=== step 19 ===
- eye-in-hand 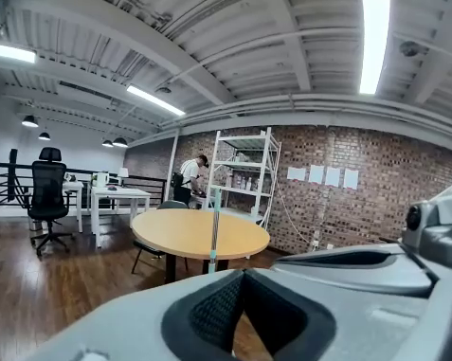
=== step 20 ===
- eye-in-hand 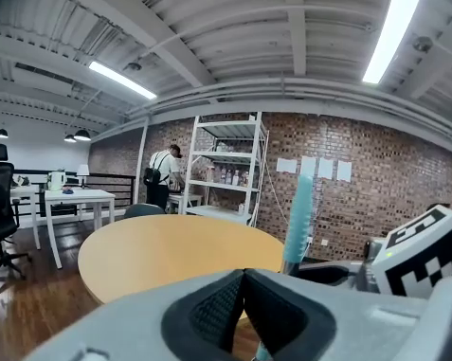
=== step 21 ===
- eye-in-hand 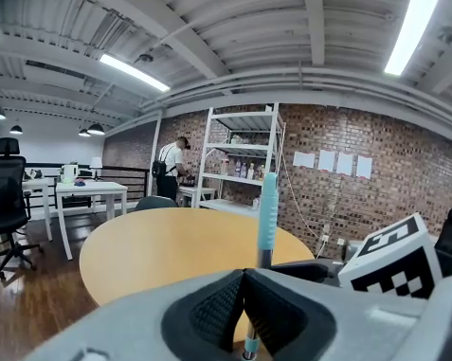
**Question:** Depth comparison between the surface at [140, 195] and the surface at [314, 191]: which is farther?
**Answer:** The surface at [140, 195].

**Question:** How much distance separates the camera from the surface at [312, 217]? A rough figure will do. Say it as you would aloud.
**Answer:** One hundred eighty-seven centimetres.

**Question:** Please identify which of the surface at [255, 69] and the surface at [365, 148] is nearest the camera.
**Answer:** The surface at [365, 148].

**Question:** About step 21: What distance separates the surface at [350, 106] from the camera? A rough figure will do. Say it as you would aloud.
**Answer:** One hundred sixty-five centimetres.

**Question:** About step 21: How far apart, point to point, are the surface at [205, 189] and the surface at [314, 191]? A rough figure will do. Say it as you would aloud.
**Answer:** One hundred eighty-two centimetres.

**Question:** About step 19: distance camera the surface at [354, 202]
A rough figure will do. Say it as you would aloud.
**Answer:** One hundred seventy-one centimetres.

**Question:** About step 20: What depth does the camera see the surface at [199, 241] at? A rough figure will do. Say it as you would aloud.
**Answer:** Sixty-seven centimetres.

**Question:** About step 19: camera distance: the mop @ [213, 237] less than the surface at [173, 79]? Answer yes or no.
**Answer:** Yes.

